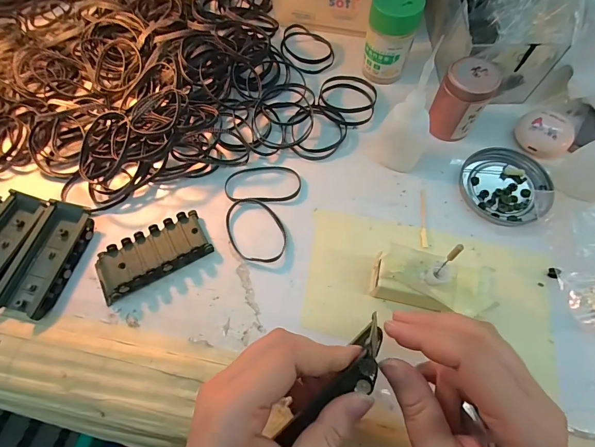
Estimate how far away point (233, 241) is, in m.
0.30
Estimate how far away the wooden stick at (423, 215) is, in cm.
30.5
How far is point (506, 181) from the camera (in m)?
0.31
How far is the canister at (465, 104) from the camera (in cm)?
32.0
